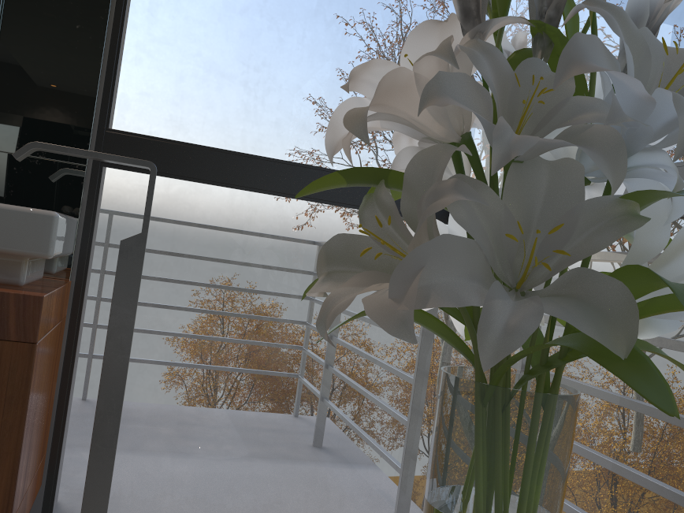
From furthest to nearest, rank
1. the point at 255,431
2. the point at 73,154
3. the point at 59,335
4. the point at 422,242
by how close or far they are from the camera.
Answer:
the point at 255,431 > the point at 59,335 > the point at 73,154 > the point at 422,242

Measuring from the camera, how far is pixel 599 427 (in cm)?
5014

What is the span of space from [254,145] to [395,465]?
3.84 m

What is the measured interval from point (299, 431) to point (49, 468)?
6.00 metres

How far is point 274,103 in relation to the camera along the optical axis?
4377mm

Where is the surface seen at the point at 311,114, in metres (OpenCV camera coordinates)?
(-0.19, -0.89, 4.41)

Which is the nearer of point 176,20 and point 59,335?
point 59,335

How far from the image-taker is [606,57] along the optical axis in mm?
587

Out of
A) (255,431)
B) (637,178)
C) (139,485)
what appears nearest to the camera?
(637,178)

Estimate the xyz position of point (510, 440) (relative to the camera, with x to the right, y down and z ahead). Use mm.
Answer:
(156, 171, 644)

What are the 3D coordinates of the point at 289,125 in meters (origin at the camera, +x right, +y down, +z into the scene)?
(-0.33, -0.82, 4.39)

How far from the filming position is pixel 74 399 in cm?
691

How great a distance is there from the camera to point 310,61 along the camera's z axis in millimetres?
4411

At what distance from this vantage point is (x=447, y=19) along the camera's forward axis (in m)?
0.67

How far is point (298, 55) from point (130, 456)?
157 inches

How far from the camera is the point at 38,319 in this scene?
121 cm

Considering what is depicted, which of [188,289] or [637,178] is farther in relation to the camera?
[188,289]

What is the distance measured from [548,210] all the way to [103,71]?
4.47 feet

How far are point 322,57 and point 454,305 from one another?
4.15 m

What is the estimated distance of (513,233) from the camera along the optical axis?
610 millimetres

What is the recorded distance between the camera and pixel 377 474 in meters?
7.23

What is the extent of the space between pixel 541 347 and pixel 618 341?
7 cm
